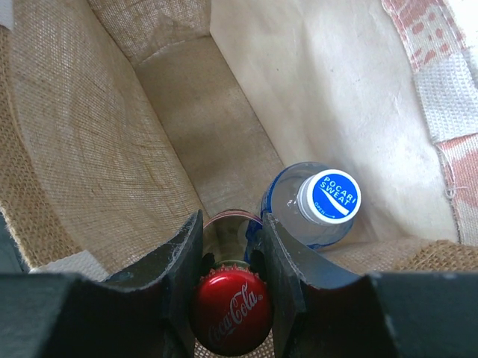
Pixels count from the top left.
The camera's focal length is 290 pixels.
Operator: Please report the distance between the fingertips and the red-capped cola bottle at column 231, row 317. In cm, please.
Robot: ~6.2 centimeters
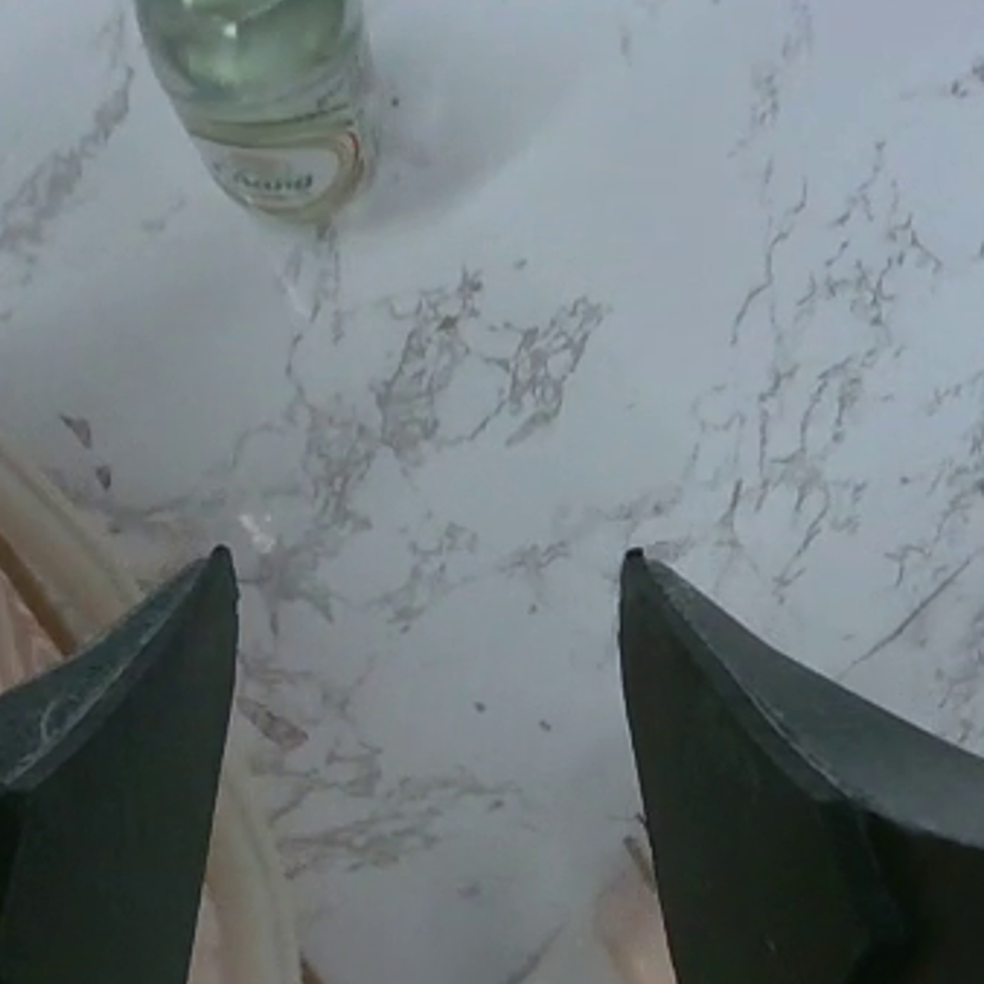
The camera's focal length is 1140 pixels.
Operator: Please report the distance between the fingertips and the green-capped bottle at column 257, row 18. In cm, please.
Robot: ~20.7 centimeters
